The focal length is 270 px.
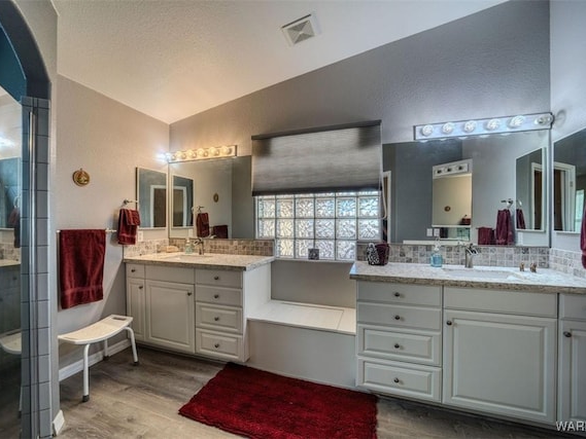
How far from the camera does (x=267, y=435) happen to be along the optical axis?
1547mm

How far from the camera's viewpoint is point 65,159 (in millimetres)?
2077

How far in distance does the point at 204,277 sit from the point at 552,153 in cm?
287

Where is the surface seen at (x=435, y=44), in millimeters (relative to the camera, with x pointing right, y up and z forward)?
(1159, 1435, 2232)

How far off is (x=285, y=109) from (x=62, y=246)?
7.40ft

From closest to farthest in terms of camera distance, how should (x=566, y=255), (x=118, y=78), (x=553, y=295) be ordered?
(x=553, y=295) < (x=566, y=255) < (x=118, y=78)

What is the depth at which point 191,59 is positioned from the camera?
2.12 meters

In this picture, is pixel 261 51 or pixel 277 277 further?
pixel 277 277

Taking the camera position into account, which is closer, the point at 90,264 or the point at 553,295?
the point at 553,295

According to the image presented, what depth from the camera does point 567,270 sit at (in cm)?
184

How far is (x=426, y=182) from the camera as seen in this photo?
2.29 metres

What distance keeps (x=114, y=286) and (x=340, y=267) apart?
215cm

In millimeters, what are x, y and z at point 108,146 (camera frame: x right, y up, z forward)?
(-1719, 679, 2423)

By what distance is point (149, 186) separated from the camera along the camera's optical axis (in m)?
2.85

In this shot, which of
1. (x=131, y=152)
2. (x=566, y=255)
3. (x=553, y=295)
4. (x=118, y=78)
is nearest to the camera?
(x=553, y=295)

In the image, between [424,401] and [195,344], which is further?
[195,344]

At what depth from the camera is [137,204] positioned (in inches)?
107

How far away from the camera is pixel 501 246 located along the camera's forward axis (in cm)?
216

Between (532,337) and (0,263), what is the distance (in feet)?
9.54

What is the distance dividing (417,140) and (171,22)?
2.04 meters

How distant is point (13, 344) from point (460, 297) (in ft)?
8.37

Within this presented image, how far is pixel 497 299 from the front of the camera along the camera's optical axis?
1621 mm

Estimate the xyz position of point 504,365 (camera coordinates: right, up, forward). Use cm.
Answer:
(124, -86, 162)
